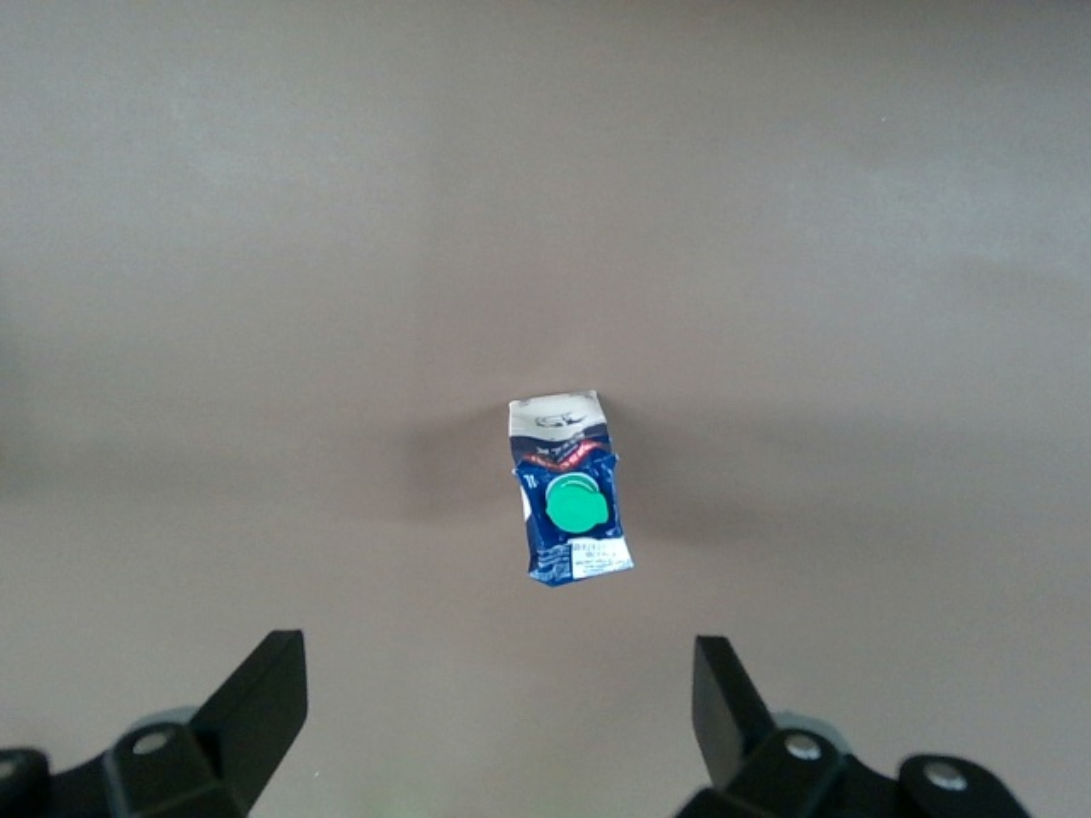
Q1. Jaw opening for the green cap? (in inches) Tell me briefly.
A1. Approximately 1.4 in.

